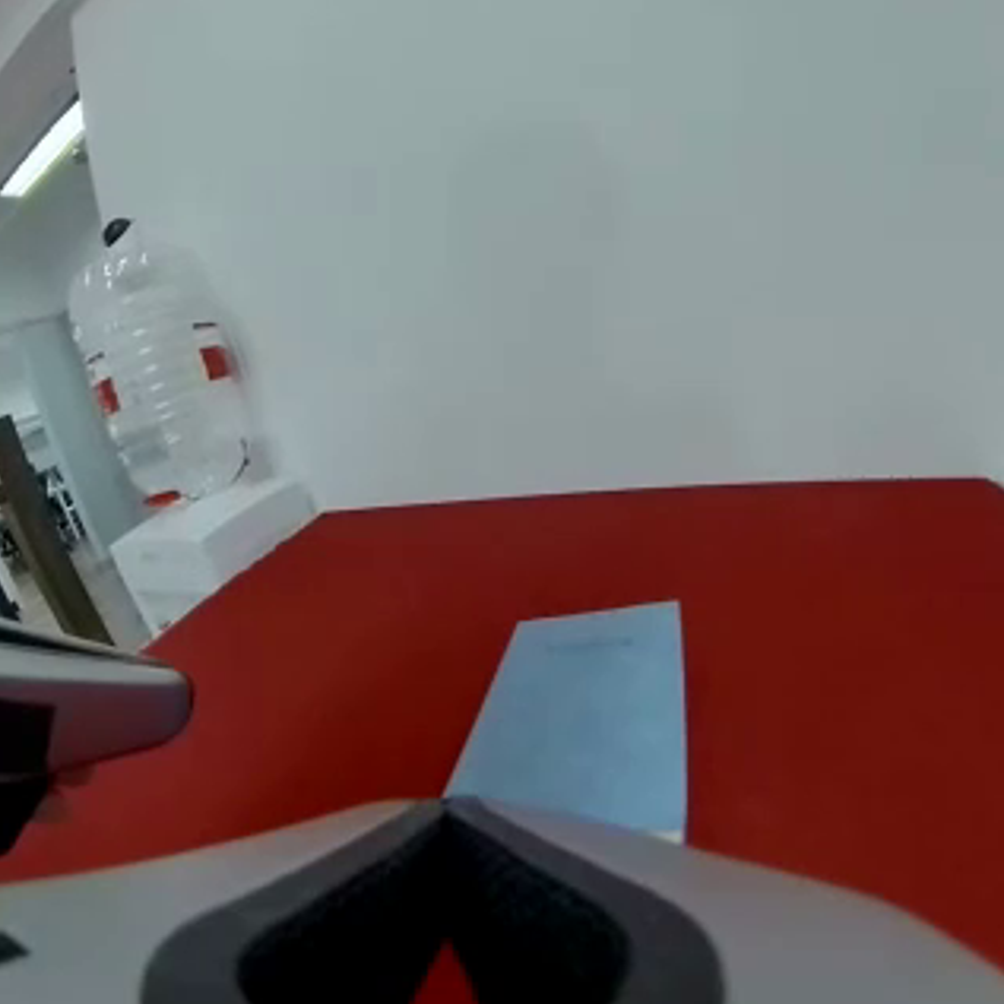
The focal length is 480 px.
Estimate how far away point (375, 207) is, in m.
0.649
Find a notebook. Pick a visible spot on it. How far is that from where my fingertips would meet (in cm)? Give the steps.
Where the fingertips would meet: at (405, 790), depth ≈ 10.7 cm
Notebook: at (587, 707), depth ≈ 33.4 cm
Forward = object depth - fingertip depth = 33.4 - 10.7 = 22.7 cm
Right of the fingertips ≈ 11.9 cm
Down from the fingertips ≈ 5.1 cm
Total distance = sqrt(forward^2 + right^2 + down^2) = sqrt(22.7^2 + 11.9^2 + 5.1^2) = 26.1 cm
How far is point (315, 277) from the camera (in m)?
0.737
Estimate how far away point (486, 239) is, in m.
0.621
